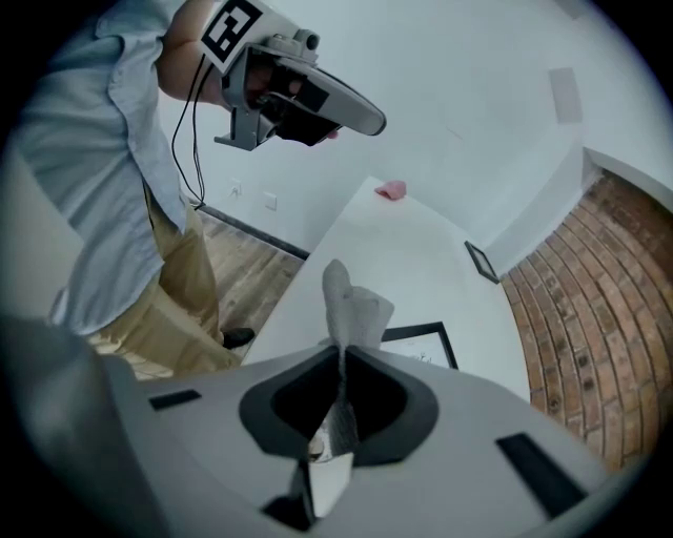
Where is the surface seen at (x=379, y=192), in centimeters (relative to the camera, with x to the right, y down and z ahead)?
(12.3, -24.4, 47.0)

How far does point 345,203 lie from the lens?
77.9 cm

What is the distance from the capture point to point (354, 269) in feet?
0.756

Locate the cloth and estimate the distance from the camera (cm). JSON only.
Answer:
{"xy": [346, 311], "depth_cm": 12.4}

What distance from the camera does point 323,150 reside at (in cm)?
63.0

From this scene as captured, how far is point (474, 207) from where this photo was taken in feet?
1.882

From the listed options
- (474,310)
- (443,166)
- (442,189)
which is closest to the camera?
(474,310)

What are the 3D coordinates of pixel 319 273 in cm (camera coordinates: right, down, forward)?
(-2.9, 0.7, 20.6)

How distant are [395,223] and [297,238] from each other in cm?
81.4

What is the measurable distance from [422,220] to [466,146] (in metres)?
0.415

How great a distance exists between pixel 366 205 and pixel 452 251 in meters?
0.285

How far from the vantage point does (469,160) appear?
46.3 centimetres

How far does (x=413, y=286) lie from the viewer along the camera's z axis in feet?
0.823

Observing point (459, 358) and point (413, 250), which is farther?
point (413, 250)

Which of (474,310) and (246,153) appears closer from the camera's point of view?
(474,310)

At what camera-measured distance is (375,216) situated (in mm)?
358

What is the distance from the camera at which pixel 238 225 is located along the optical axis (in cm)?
114.1

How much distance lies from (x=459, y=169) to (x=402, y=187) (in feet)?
1.038
